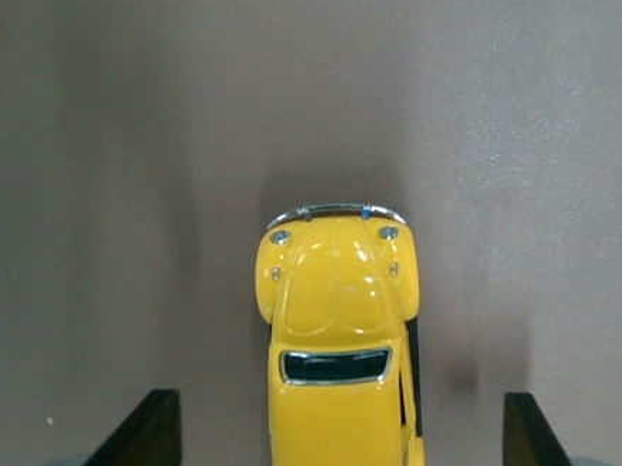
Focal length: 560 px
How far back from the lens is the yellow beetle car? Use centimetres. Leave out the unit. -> 15
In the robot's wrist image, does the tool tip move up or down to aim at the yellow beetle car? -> up
